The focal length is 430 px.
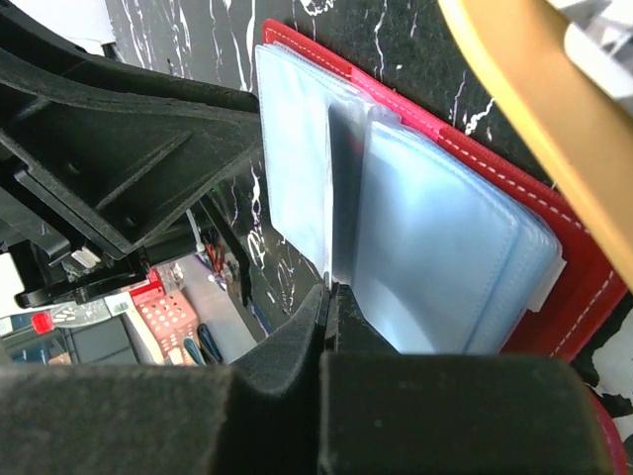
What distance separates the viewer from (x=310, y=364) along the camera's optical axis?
78mm

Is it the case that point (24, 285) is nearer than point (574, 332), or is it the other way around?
point (574, 332)

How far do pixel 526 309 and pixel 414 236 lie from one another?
0.04 m

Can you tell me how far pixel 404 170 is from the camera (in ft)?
0.41

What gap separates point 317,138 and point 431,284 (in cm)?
6.7

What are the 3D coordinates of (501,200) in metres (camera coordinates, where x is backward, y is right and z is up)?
(-0.099, 0.044, 0.009)

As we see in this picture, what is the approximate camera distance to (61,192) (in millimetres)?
166

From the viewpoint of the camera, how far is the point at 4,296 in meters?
0.35

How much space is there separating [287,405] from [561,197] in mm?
77

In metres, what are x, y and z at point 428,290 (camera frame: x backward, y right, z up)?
(-0.128, 0.034, -0.016)

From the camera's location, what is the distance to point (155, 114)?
0.17 meters

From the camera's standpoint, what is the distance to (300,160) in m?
0.17

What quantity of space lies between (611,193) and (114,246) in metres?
0.18

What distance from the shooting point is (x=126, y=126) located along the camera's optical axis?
0.566 feet

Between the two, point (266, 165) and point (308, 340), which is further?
point (266, 165)

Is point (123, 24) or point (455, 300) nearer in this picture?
point (455, 300)

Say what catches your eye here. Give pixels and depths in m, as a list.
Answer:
- card (345,189): 0.150 m

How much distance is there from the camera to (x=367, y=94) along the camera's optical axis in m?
0.14
